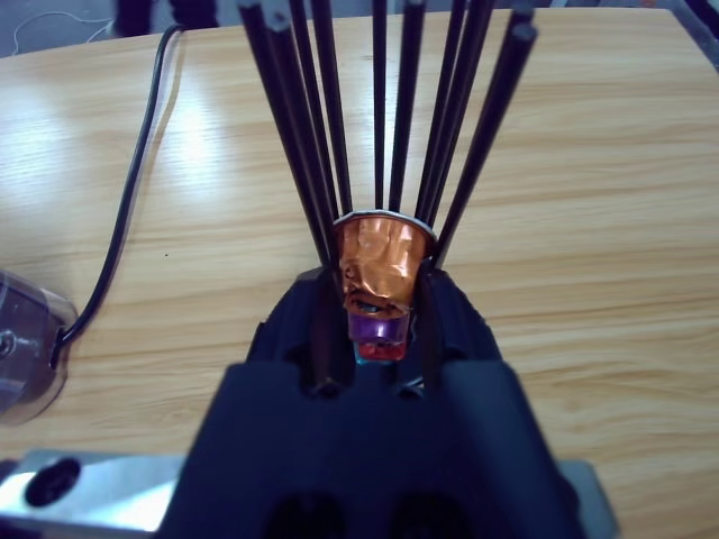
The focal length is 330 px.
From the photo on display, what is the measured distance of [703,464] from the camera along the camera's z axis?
201 mm

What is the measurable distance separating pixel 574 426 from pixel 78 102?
521mm

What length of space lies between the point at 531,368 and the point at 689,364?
111 millimetres

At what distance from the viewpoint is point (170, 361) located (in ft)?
0.75

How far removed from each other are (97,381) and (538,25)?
54.0cm

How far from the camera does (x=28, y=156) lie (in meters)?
0.30

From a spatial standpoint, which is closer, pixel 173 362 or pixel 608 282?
pixel 173 362

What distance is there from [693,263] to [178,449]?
0.40m

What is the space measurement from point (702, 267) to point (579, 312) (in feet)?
0.38

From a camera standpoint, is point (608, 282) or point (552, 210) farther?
point (552, 210)

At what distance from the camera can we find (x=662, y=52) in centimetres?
35.5

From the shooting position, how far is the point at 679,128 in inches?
12.20

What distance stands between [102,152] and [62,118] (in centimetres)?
7.5

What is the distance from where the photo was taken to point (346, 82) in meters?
0.34

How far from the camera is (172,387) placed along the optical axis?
8.75 inches

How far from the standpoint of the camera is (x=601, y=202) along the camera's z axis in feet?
0.91

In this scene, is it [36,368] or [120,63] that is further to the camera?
[120,63]

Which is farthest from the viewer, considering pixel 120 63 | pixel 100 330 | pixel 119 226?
pixel 120 63

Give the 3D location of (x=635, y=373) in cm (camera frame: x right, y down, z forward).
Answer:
(18.1, 6.0, 22.4)

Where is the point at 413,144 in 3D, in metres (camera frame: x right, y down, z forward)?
(0.041, -0.128, 0.302)

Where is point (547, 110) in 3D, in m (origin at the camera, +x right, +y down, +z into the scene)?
(0.171, -0.168, 0.318)

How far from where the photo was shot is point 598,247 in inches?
10.28

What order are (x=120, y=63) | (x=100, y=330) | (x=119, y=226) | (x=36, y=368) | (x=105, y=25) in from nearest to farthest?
1. (x=36, y=368)
2. (x=100, y=330)
3. (x=119, y=226)
4. (x=120, y=63)
5. (x=105, y=25)
